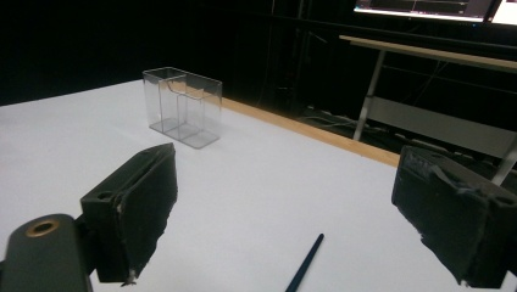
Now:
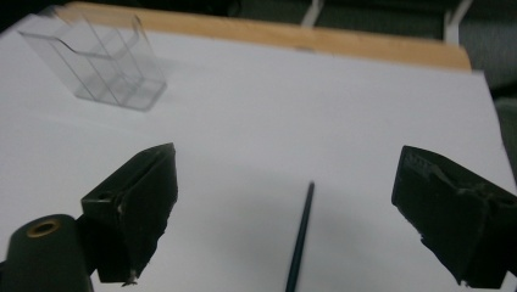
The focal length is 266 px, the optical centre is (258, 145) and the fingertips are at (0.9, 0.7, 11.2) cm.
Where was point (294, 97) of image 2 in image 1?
[320, 172]
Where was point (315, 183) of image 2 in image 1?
[324, 234]
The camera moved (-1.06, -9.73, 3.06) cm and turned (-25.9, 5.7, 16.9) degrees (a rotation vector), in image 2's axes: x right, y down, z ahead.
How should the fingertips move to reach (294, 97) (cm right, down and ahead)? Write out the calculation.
Match in image 1: (320, 172)
Lens distortion: small
With the camera's turn undone = (320, 172) rotated by (25.9, -5.7, -16.9) degrees = (283, 33)
Parallax in y = 33 - 97 = -64 px
Pixels from centre = 33 - 145 = -112 px
Depth = (focal length × move down - pixels from centre × move ahead) / parallax = (266 × (-9.73) - (-112) × 3.06) / (-64) = (-2588.18 - (-342.72)) / (-64) = -2245.46 / (-64) = 35.1 cm
Right of the camera = (x - centre x) × depth / focal length = (294 - 258) × 35.1 / 266 = 4.8 cm
Down from the camera = (y - centre y) × depth / focal length = (97 - 145) × 35.1 / 266 = -6.3 cm
Offset = (right, down, depth) - fingertips = (4.8, -6.3, 35.1) - (0.9, 0.7, 11.2) = (3.9, -7.0, 23.9) cm
Between the fingers? no
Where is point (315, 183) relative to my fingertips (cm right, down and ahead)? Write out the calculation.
Match in image 1: (324, 234)
Lens distortion: small
With the camera's turn undone = (324, 234) rotated by (25.9, -5.7, -16.9) degrees = (299, 94)
Parallax in y = 94 - 183 = -89 px
Pixels from centre = 94 - 145 = -51 px
Depth = (focal length × move down - pixels from centre × move ahead) / parallax = (266 × (-9.73) - (-51) × 3.06) / (-89) = (-2588.18 - (-156.06)) / (-89) = -2432.12 / (-89) = 27.3 cm
Right of the camera = (x - centre x) × depth / focal length = (315 - 258) × 27.3 / 266 = 5.9 cm
Down from the camera = (y - centre y) × depth / focal length = (183 - 145) × 27.3 / 266 = 3.9 cm
Offset = (right, down, depth) - fingertips = (5.9, 3.9, 27.3) - (0.9, 0.7, 11.2) = (5.0, 3.2, 16.1) cm
Between the fingers? no
